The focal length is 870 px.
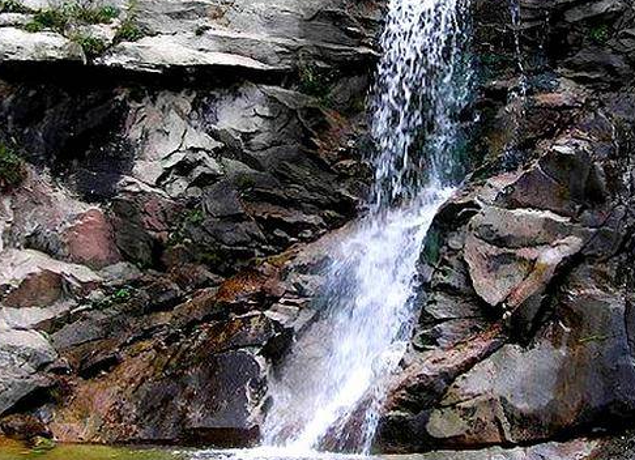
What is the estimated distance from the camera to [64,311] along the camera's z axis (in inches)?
691

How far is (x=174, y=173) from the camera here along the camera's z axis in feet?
63.4

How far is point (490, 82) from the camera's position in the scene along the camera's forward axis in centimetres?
1973

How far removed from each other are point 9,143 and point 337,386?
9621 millimetres

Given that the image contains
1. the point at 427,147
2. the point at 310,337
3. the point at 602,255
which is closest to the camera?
the point at 602,255

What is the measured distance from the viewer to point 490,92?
1966 cm

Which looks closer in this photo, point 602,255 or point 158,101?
point 602,255

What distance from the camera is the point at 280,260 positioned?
1852 centimetres

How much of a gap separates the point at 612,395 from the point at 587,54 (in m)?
9.14

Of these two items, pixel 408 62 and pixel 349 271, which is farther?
pixel 408 62

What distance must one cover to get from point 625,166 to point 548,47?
4761 mm

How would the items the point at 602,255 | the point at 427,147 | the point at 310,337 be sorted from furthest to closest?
1. the point at 427,147
2. the point at 310,337
3. the point at 602,255

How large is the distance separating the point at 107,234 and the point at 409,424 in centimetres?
832

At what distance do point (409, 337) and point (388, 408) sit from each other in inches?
77.0

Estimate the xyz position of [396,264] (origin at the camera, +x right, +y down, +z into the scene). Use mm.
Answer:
(1575, 683, 17215)

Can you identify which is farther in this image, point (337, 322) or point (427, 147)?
point (427, 147)

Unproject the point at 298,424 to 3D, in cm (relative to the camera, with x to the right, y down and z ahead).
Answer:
(-31, 324, 1480)

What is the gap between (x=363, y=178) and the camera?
2015cm

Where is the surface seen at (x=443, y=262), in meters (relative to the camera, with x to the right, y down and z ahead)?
(2.33, 0.59, 15.96)

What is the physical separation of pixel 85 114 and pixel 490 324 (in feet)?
35.6

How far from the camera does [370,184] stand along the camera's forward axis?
792 inches

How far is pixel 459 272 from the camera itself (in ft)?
51.1

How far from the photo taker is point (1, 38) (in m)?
19.7
